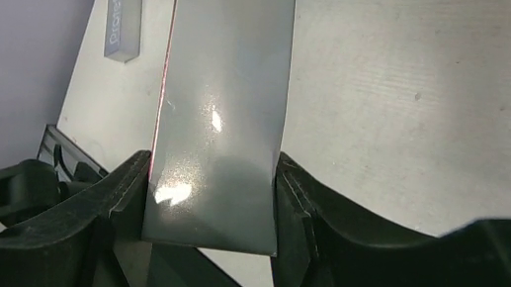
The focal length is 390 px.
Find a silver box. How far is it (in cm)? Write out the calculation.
Pixel: (227, 63)
Edge pixels: (168, 50), (289, 59)
Span in pixels = √((289 - 168)² + (59 - 50)²) = 121 px
Actual span ≈ 4.0 cm
Distance = focal length × actual span / span in pixels = 390 × 4.0 / 121 = 12.9 cm
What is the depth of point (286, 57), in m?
0.13
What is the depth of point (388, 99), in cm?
30.8
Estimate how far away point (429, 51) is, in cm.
29.3
